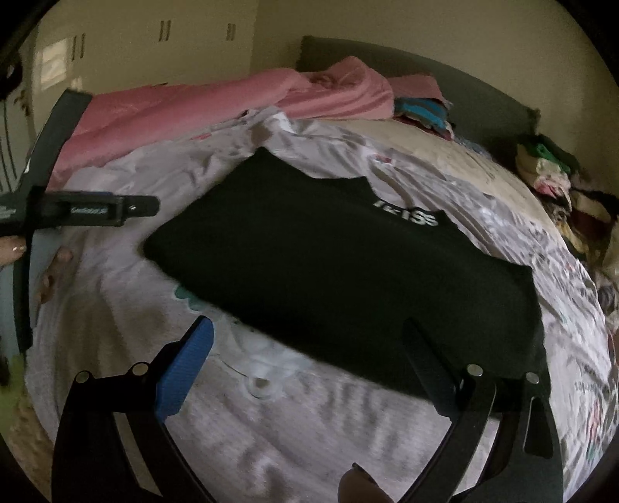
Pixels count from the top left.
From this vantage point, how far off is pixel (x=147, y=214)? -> 16.9 cm
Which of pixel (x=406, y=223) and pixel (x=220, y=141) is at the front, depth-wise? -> pixel (x=406, y=223)
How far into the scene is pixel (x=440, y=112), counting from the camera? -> 118.4 cm
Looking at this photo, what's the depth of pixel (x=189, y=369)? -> 8.1 cm
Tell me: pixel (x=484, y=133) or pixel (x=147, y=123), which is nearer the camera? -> pixel (x=147, y=123)
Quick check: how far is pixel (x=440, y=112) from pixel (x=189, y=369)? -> 174.2 cm
